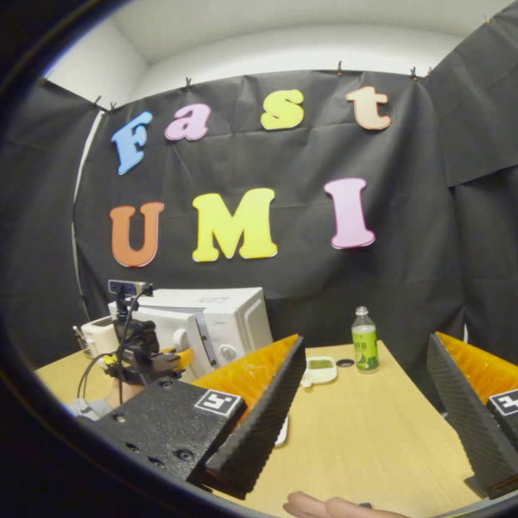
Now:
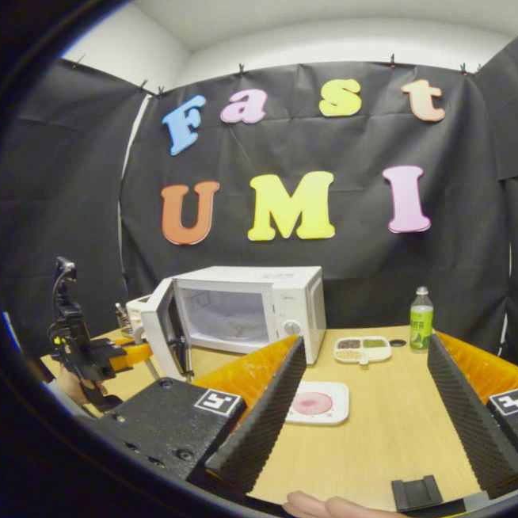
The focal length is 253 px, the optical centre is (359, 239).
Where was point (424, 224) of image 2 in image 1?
[369, 238]
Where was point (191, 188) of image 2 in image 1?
[137, 210]
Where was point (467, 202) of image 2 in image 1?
[414, 212]
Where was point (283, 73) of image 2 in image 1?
[227, 85]
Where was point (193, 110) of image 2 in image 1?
[140, 127]
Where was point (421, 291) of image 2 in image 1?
[361, 311]
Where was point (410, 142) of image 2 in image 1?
[354, 152]
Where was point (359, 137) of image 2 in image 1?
[300, 150]
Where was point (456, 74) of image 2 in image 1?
[405, 78]
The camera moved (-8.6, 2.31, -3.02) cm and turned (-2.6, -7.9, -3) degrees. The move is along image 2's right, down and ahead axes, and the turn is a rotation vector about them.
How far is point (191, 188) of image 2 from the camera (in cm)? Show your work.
Same point in image 1: (137, 210)
Lens distortion: too large to triangulate
Depth ≈ 93.7 cm
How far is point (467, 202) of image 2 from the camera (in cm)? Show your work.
Same point in image 1: (414, 212)
Lens distortion: too large to triangulate
Depth ≈ 95.8 cm
